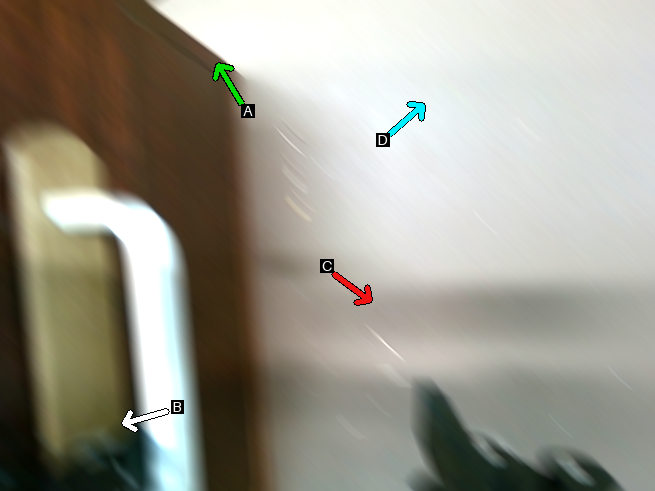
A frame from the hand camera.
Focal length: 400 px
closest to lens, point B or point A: Point B
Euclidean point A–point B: 0.202 metres
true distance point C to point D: 0.123 metres
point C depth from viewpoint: 0.254 metres
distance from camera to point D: 0.235 metres
